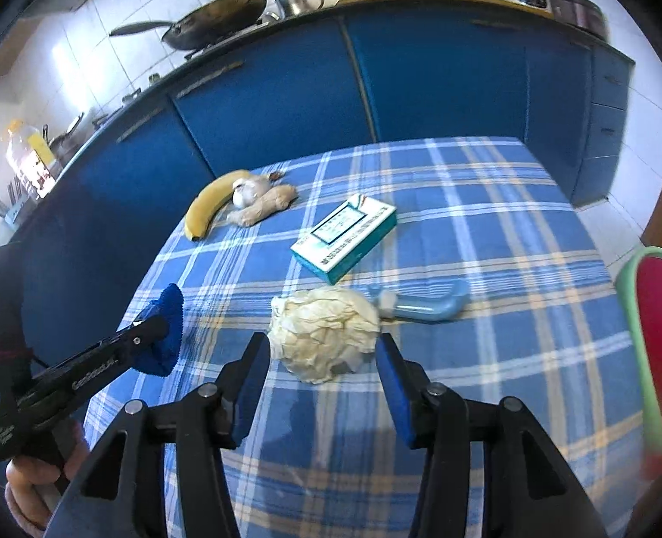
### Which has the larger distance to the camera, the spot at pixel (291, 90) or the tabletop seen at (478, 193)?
The spot at pixel (291, 90).

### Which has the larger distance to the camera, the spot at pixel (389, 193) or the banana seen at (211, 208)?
The banana seen at (211, 208).

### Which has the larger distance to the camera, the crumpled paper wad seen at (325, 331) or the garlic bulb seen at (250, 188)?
The garlic bulb.

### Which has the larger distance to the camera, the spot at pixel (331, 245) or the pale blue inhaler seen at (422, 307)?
The spot at pixel (331, 245).

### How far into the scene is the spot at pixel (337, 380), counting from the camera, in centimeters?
16.4cm.

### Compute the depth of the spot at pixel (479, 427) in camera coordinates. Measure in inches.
2.5in.

